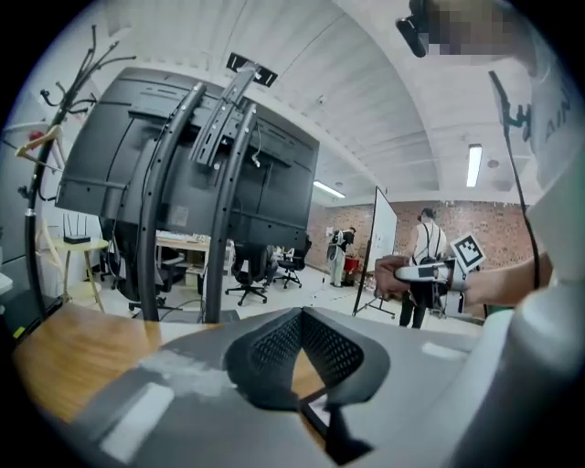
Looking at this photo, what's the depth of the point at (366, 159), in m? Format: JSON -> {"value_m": 2.40}
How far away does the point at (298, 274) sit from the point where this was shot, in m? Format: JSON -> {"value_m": 3.75}
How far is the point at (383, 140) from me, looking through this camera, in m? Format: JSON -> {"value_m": 1.77}
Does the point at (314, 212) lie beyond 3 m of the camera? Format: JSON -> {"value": true}
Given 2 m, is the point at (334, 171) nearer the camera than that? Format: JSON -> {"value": false}
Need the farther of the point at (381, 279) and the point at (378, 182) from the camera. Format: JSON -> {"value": "point at (378, 182)"}
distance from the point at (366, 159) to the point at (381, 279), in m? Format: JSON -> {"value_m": 2.99}
